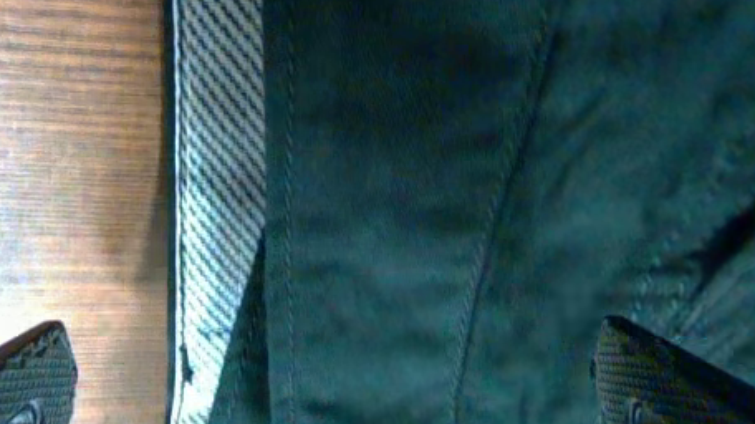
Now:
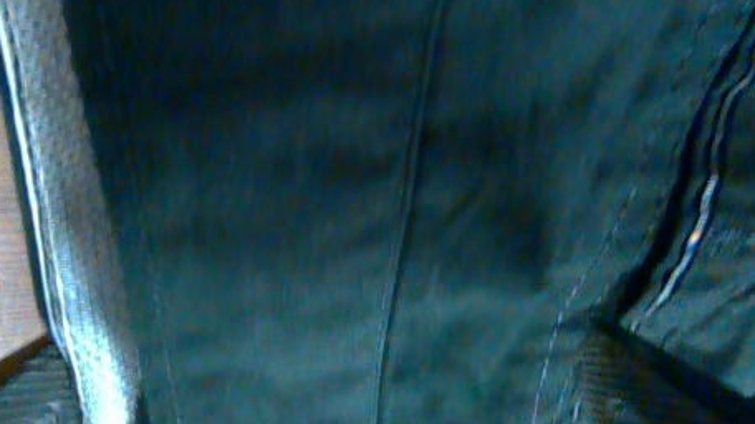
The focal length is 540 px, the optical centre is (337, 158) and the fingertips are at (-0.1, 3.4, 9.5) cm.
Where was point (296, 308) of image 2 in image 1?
[411, 204]
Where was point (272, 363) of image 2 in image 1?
[379, 263]
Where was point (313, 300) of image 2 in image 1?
[427, 199]
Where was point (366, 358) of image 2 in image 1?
[466, 272]
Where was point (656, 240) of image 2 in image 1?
out of view
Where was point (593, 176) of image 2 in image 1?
[712, 102]
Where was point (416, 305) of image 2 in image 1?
[521, 222]
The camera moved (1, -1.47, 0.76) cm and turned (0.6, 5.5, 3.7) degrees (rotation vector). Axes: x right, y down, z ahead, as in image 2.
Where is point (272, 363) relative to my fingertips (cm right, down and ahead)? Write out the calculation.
Match in image 1: (379, 263)
Lens distortion: small
With the camera's turn undone = (379, 263) rotated by (-0.6, -5.5, -3.7) degrees = (334, 267)
Disparity in y = 267 - 363 = -96 px
Pixels from centre = 267 - 158 = 109 px
Depth = (focal length · move down - pixels from centre · move ahead) / disparity = (540 · (-1.47) - 109 · 0.76) / (-96) = (-793.8 - 82.84) / (-96) = -876.64 / (-96) = 9.1 cm
Right of the camera = (x - centre x) · depth / focal length = (272 - 337) · 9.1 / 540 = -1.1 cm
Down from the camera = (y - centre y) · depth / focal length = (363 - 158) · 9.1 / 540 = 3.5 cm
Offset = (right, down, depth) - fingertips = (-1.1, 3.5, 9.1) - (-0.1, 3.4, 9.5) = (-1.0, 0.1, -0.4) cm
Is that point where the fingertips would close? yes
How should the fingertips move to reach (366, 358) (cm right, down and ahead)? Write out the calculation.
Match in image 1: (466, 272)
Lens distortion: small
With the camera's turn undone = (466, 272) rotated by (-0.6, -5.5, -3.7) degrees = (420, 269)
Disparity in y = 269 - 358 = -89 px
Pixels from centre = 269 - 158 = 111 px
Depth = (focal length · move down - pixels from centre · move ahead) / disparity = (540 · (-1.47) - 111 · 0.76) / (-89) = (-793.8 - 84.36) / (-89) = -878.16 / (-89) = 9.9 cm
Right of the camera = (x - centre x) · depth / focal length = (366 - 337) · 9.9 / 540 = 0.5 cm
Down from the camera = (y - centre y) · depth / focal length = (358 - 158) · 9.9 / 540 = 3.7 cm
Offset = (right, down, depth) - fingertips = (0.5, 3.7, 9.9) - (-0.1, 3.4, 9.5) = (0.6, 0.3, 0.4) cm
Is that point where the fingertips would close? yes
